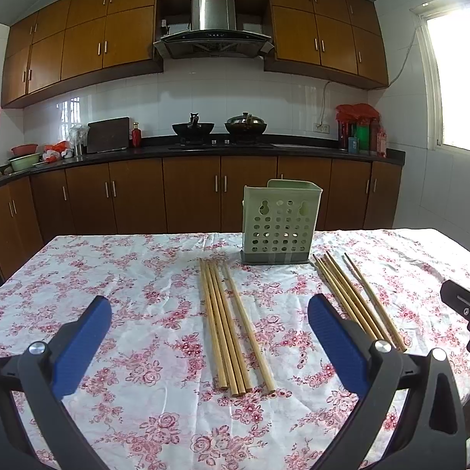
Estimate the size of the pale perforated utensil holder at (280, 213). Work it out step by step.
True size ≈ 15.4 cm
Edge pixels: (280, 263), (283, 180)
Size in pixels = √((283 − 280)² + (263 − 180)²) = 83 px
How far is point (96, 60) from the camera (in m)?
1.313
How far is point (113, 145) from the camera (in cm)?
185.9
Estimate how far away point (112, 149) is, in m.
1.866
